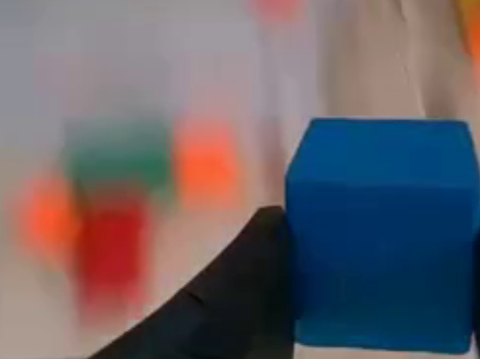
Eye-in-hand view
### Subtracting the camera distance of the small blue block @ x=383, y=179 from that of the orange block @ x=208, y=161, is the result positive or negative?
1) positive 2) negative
1)

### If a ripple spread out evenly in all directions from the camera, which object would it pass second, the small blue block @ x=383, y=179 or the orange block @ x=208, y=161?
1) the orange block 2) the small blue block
1)

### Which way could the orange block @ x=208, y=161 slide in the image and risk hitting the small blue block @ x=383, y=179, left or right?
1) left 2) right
2)

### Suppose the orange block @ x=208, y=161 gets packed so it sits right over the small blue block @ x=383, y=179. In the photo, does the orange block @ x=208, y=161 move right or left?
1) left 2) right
2)

